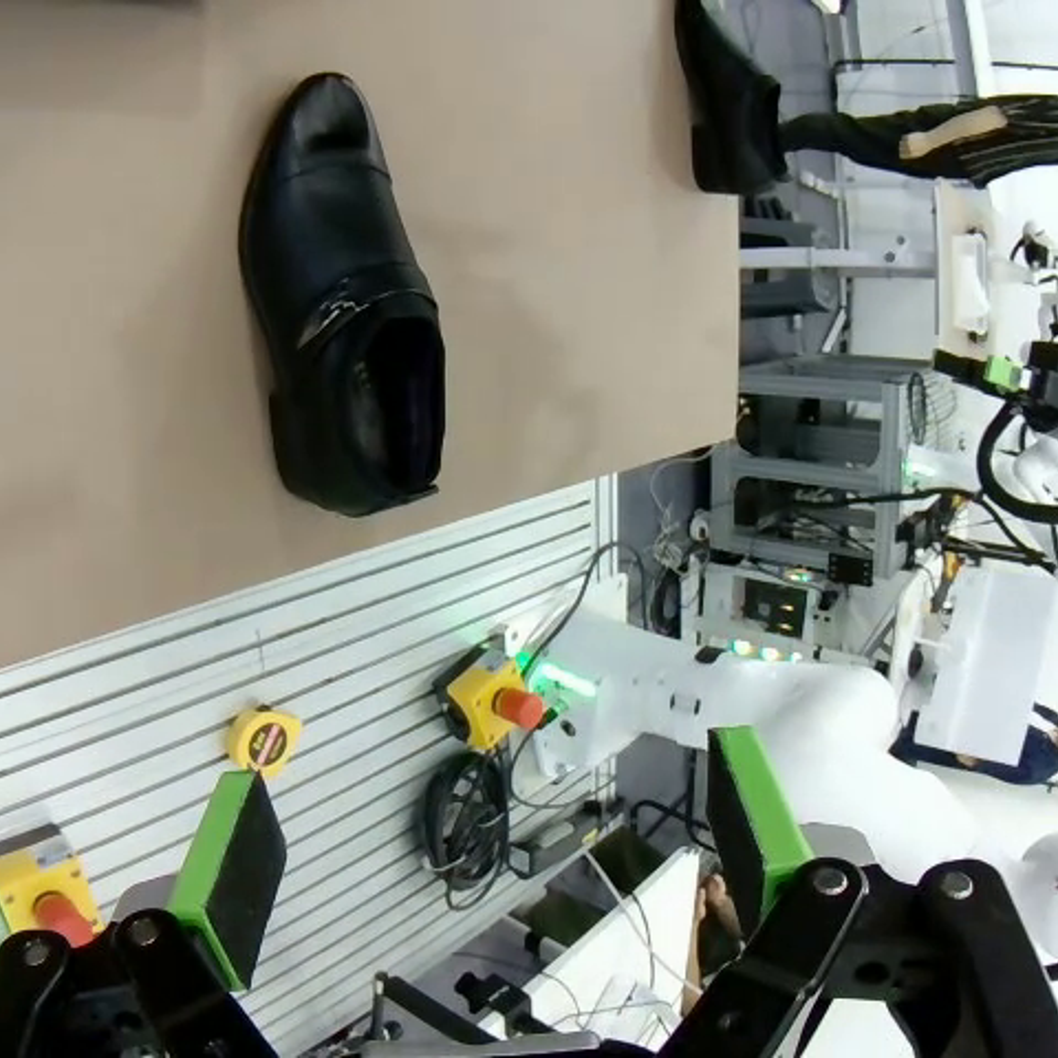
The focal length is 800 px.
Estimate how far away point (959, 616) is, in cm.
236.9
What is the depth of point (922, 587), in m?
2.366
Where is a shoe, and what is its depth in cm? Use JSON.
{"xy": [336, 285], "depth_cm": 42.1}
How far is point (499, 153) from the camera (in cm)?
58.1
